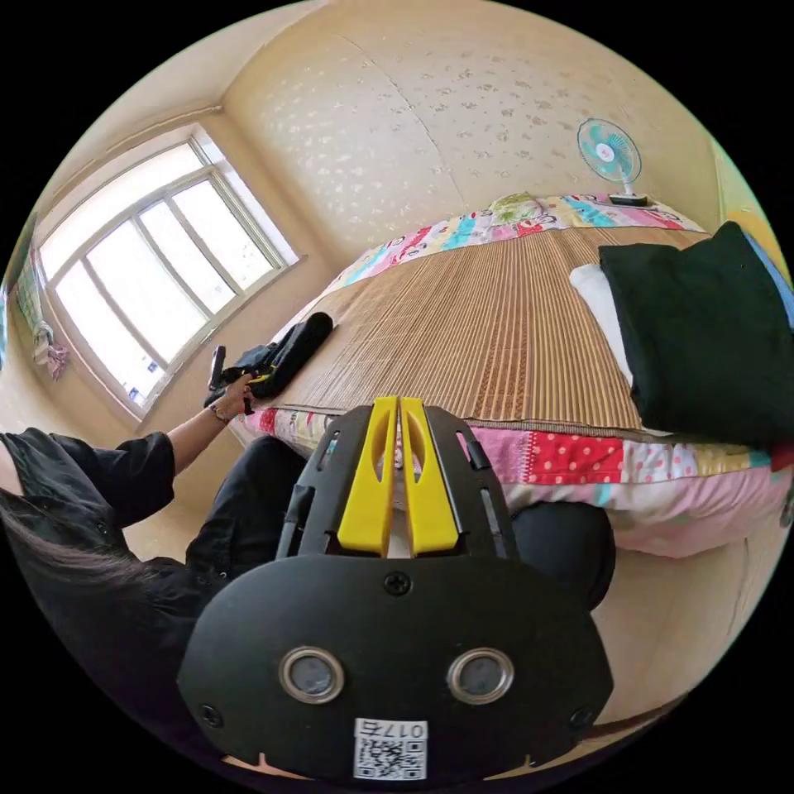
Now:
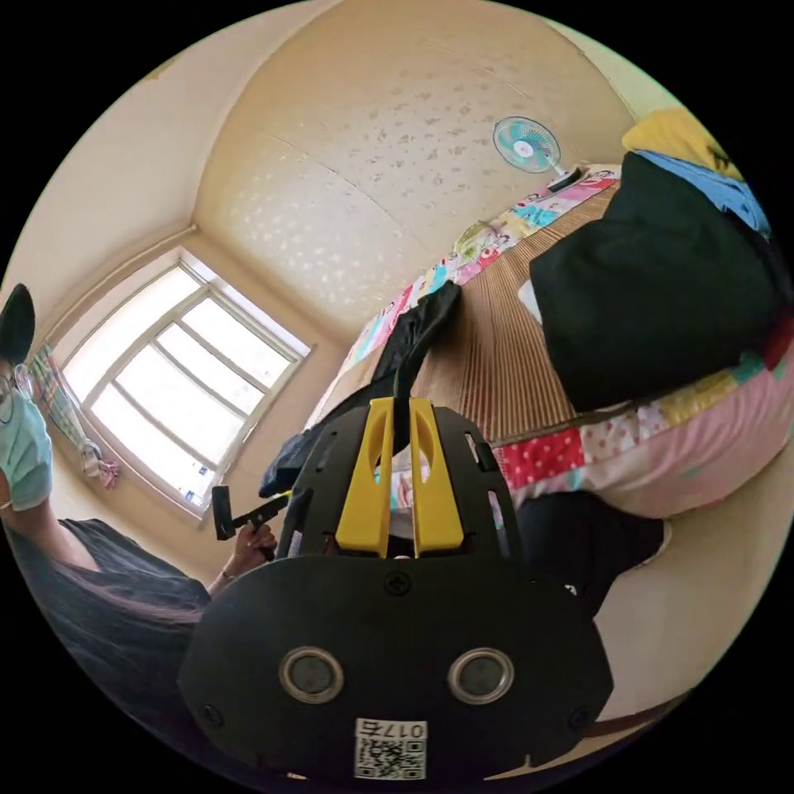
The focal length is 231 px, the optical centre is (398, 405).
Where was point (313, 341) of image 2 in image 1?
[304, 251]
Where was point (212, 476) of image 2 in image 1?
[161, 375]
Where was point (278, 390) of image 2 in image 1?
[252, 294]
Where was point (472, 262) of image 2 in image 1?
[508, 226]
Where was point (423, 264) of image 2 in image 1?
[452, 209]
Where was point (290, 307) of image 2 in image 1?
[291, 209]
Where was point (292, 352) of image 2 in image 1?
[278, 258]
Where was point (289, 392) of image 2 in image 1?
[263, 299]
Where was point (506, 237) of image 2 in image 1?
[553, 218]
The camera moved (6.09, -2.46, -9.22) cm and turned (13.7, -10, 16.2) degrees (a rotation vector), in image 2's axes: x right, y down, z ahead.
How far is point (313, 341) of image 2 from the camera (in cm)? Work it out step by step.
Match in image 1: (304, 251)
Lens distortion: too large to triangulate
Depth ≈ 205.8 cm
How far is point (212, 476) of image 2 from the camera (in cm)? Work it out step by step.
Match in image 1: (161, 375)
Lens distortion: too large to triangulate
Depth ≈ 130.9 cm
